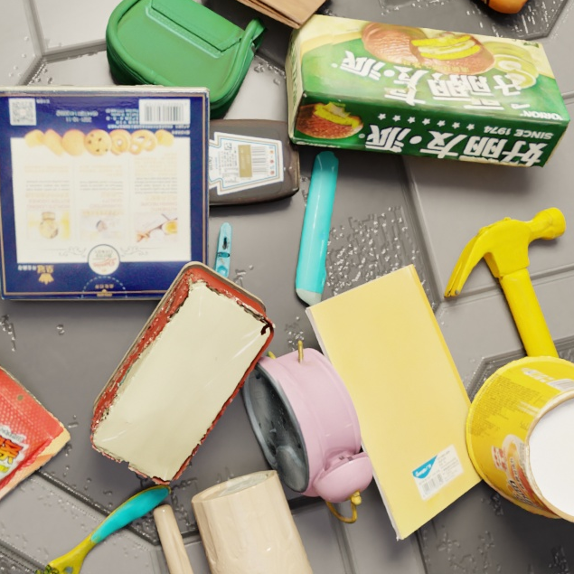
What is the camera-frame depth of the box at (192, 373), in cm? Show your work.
Edges: (236, 284), (119, 463)
Physical span parallel to the image plane: about 17.7 cm
Span in the image = sqrt((236 - 119)^2 + (463 - 284)^2) = 214 px
Focal length: about 830 px
Depth = focal length * physical span / span in the image = 830 * 17.7 / 214 = 68.6 cm
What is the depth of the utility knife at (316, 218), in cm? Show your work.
Edges: (324, 150), (307, 305)
Physical span parallel to the image plane: about 14.6 cm
Span in the image = sqrt((324 - 307)^2 + (305 - 150)^2) = 156 px
Depth = focal length * physical span / span in the image = 830 * 14.6 / 156 = 77.7 cm
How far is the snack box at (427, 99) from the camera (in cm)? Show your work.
Edges: (286, 81), (567, 110)
Physical span parallel to the image plane: about 25.7 cm
Span in the image = sqrt((567 - 286)^2 + (110 - 81)^2) = 282 px
Depth = focal length * physical span / span in the image = 830 * 25.7 / 282 = 75.6 cm
